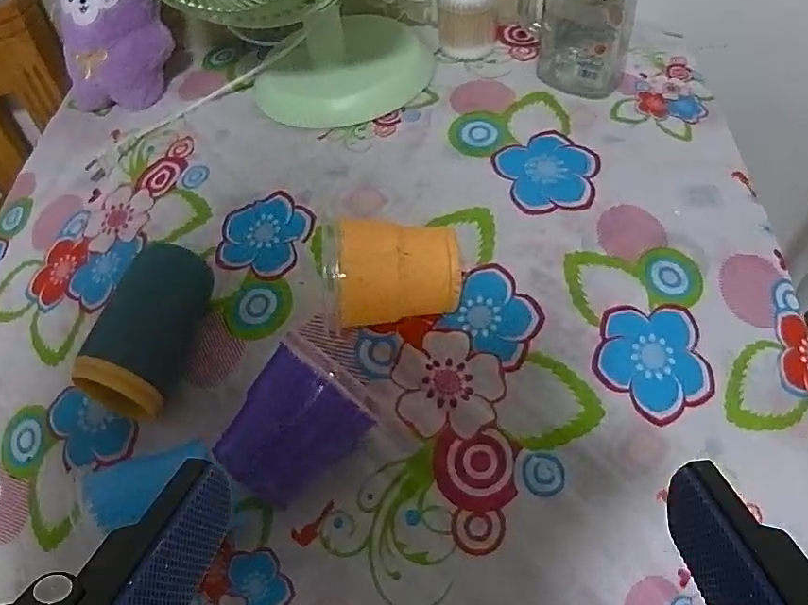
Measure the width of the orange cup at column 386, row 272 from the image. Report lengths in centimetres. Return JSON.
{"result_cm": 7.9}
In terms of depth, which comes first from the camera: the purple cup at column 301, row 417 or the orange cup at column 386, row 272? Return JSON.
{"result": "purple cup"}
Compute the norm of the vector from the purple cup at column 301, row 417 to the orange cup at column 386, row 272. Report lengths in centimetres. Return JSON.
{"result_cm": 9.7}
Tell me how far into the scene the purple plush toy sits, measured from the camera. Report lengths in centimetres. Return JSON.
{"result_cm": 46.7}
